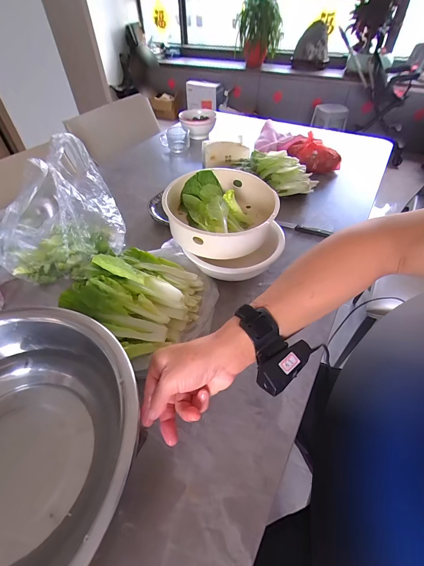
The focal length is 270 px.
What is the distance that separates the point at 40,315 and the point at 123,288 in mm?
117

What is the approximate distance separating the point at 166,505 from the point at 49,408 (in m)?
0.196

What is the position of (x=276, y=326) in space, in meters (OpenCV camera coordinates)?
(0.074, 0.050, 0.320)

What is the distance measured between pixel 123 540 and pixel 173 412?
0.426 feet

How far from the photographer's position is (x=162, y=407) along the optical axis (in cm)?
32.5

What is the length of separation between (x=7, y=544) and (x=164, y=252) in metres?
0.436

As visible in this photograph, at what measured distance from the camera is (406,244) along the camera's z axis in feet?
1.016

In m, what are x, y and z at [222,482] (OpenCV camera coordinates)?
(0.013, 0.234, 0.322)

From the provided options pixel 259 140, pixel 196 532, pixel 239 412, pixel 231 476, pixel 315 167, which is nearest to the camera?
pixel 196 532

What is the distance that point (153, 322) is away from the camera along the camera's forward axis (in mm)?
419

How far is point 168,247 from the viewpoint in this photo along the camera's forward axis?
57.3 centimetres

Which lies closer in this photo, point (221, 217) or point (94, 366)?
point (94, 366)

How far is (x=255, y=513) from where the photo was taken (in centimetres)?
30.2

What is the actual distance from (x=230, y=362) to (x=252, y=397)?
4.21 inches

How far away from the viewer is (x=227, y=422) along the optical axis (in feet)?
1.195

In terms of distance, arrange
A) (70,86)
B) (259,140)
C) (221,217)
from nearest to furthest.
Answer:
(221,217) < (259,140) < (70,86)

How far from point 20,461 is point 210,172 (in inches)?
21.71

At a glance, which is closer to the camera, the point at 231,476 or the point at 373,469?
the point at 231,476

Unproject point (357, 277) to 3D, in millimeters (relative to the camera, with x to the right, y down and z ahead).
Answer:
(177, -7, 334)

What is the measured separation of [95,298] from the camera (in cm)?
41.6

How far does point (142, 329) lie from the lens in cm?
41.3

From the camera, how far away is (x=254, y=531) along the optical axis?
29.2 cm

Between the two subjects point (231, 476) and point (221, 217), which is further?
point (221, 217)
